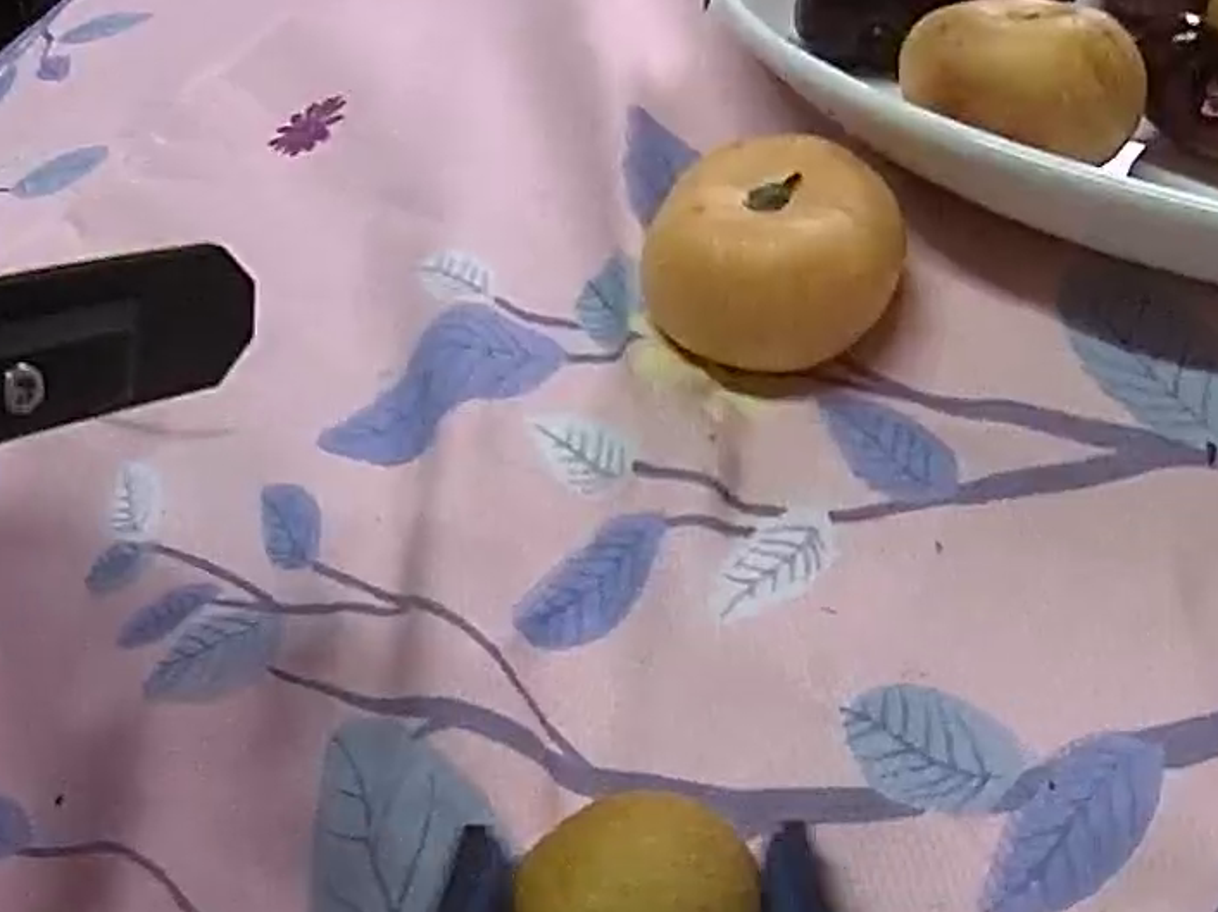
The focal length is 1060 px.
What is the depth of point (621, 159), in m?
0.217
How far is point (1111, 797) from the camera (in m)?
0.122
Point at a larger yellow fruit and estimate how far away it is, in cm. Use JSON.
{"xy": [780, 243], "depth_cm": 16.0}
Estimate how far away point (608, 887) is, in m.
0.109
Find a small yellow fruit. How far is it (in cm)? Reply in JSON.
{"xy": [635, 905], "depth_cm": 10.8}
